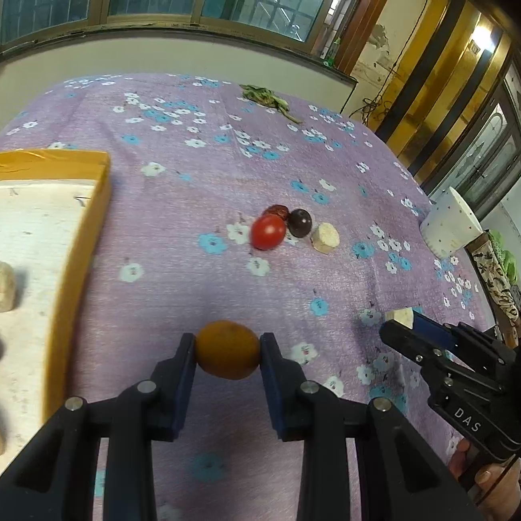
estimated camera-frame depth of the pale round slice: 224 millimeters.
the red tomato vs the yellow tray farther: The red tomato.
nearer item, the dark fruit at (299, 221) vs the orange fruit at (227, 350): The orange fruit.
